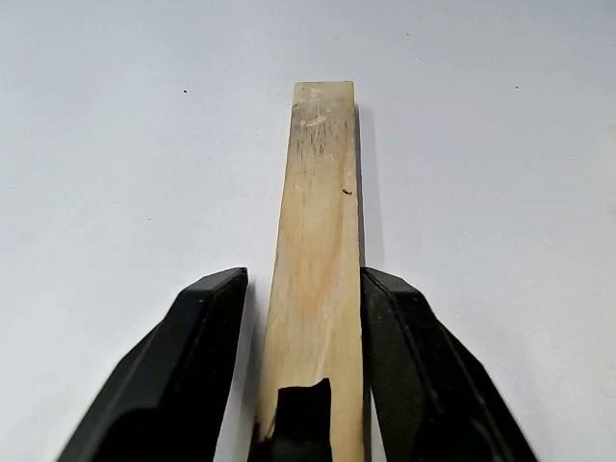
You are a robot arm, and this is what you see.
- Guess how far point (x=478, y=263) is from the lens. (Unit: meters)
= 0.11
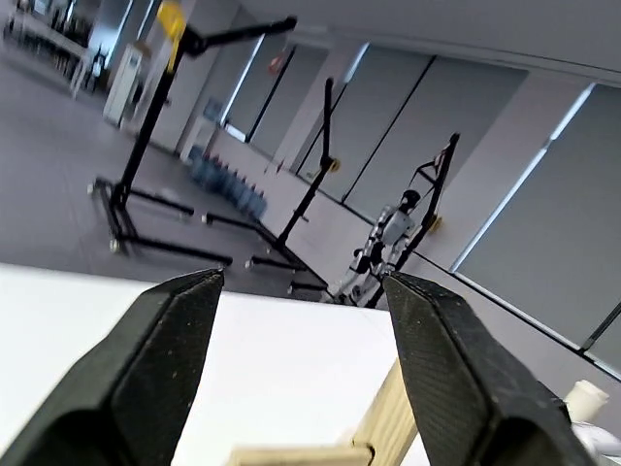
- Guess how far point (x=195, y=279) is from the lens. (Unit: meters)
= 0.08
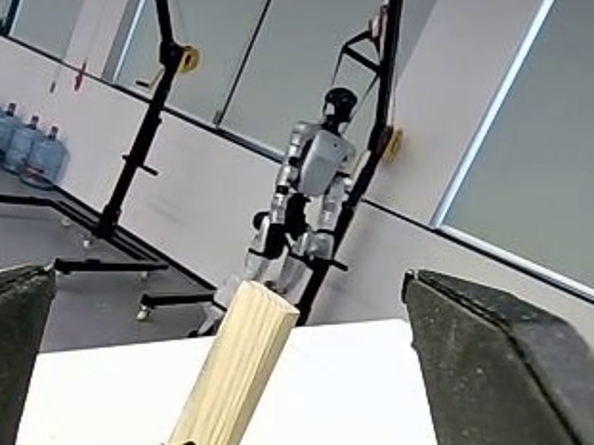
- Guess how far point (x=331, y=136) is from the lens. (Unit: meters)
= 2.15
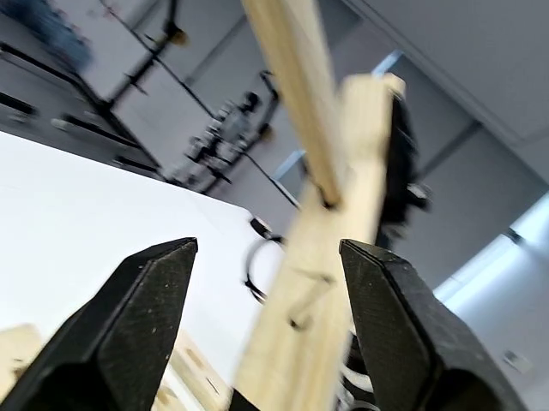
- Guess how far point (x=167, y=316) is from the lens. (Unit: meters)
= 0.08
